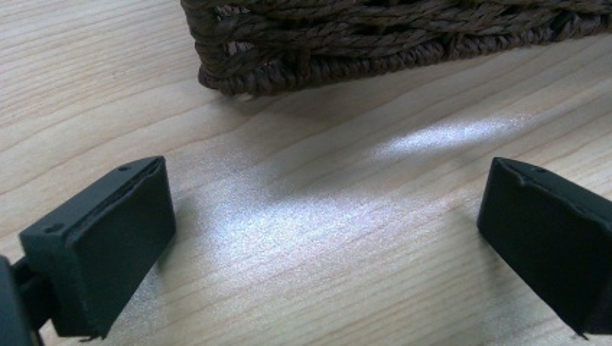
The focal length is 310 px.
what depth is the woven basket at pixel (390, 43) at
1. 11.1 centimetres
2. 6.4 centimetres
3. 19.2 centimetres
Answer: 1. 11.1 centimetres
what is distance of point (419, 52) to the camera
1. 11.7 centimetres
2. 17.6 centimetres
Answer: 1. 11.7 centimetres
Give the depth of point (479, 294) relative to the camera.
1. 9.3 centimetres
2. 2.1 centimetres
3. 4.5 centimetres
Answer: 1. 9.3 centimetres
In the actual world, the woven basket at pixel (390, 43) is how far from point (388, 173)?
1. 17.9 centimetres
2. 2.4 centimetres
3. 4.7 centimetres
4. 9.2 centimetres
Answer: 3. 4.7 centimetres
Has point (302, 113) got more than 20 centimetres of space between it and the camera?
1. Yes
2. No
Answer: 2. No
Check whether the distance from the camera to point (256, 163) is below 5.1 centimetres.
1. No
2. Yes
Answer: 1. No
